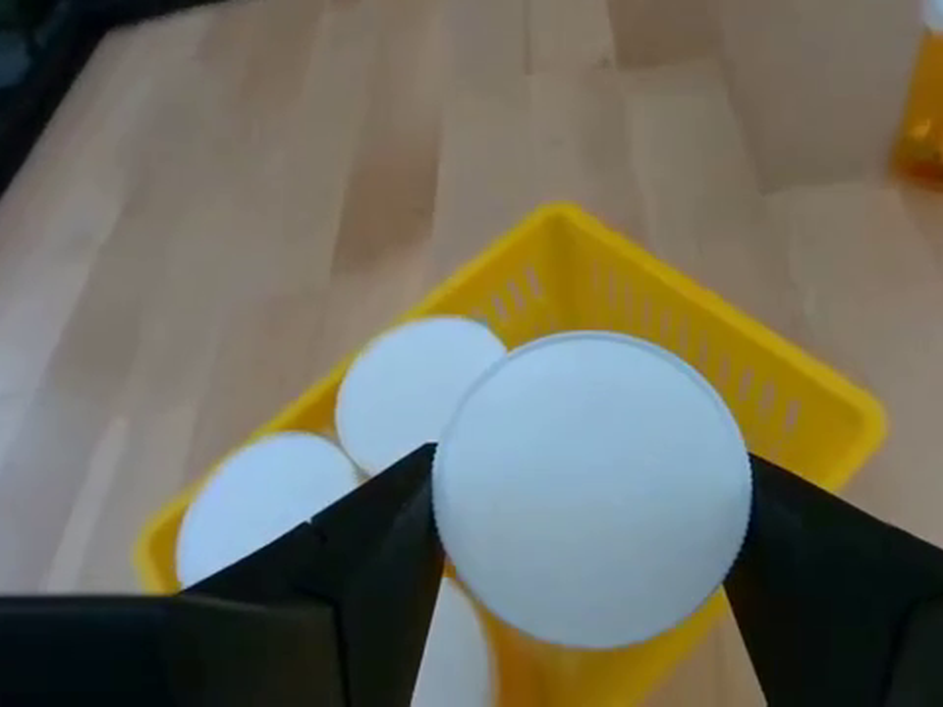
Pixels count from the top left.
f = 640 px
What's the actual width across the white cap at (590, 470)? Reply in plain English.

4.0 centimetres

Distance from camera: which is greater, the white cap at (590, 470) or the basket? Reply in plain English.

That would be the basket.

